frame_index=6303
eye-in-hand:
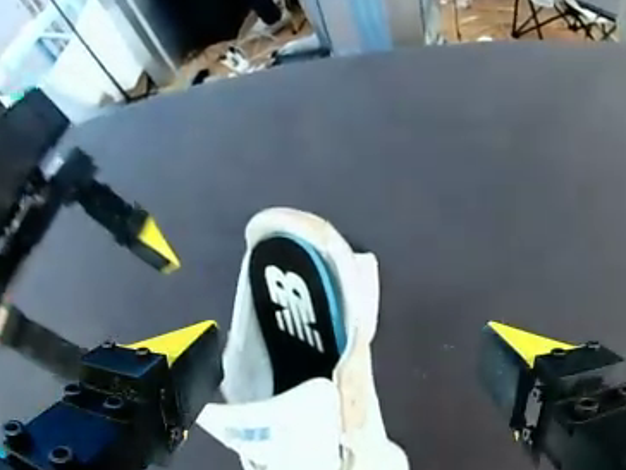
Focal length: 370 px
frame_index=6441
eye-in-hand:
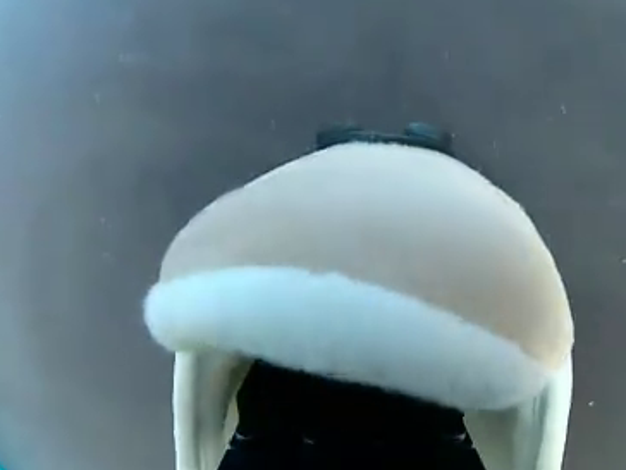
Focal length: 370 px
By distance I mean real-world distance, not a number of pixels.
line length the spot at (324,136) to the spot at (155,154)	0.086 m
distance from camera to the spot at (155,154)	0.166 m
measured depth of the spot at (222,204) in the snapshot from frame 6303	0.400 m
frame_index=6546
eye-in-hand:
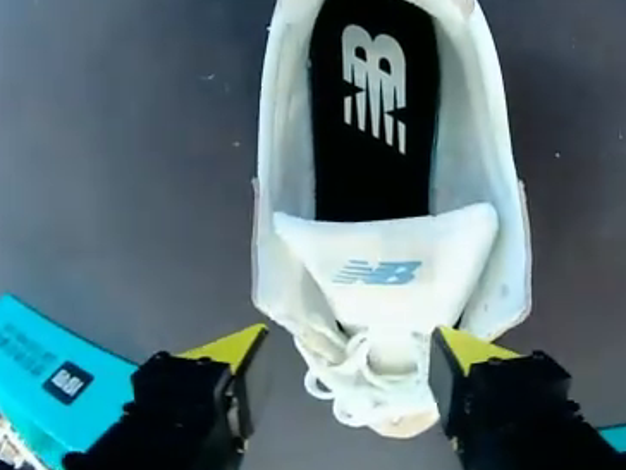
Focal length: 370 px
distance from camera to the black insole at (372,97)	0.152 m
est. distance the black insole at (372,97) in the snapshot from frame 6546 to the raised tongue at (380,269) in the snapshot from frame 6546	0.080 m
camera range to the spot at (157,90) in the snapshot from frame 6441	0.167 m
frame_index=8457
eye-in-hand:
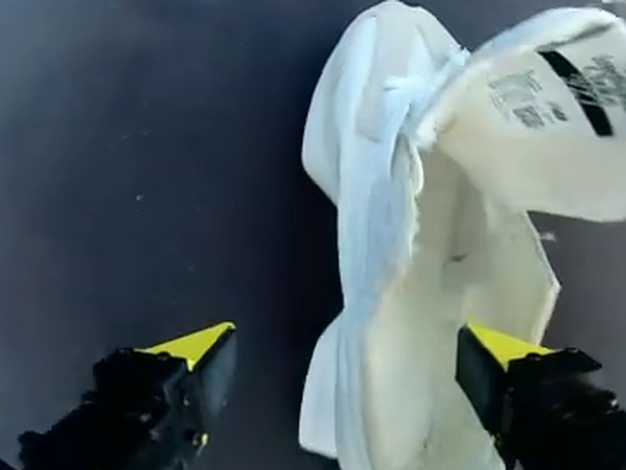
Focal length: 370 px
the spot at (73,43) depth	0.205 m
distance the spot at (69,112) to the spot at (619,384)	0.509 m
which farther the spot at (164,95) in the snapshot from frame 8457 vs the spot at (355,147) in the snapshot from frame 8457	the spot at (164,95) in the snapshot from frame 8457
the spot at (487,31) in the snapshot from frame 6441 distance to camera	0.129 m
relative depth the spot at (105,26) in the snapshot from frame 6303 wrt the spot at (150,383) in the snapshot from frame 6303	1.401 m
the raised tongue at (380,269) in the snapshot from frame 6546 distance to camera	0.121 m
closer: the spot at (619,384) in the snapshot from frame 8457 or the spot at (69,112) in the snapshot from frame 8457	the spot at (69,112) in the snapshot from frame 8457
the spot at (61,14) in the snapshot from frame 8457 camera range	0.205 m
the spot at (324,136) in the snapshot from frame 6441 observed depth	0.146 m
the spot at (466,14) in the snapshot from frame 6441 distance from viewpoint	0.131 m
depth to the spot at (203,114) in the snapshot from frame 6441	0.160 m
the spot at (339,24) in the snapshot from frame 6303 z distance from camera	0.722 m
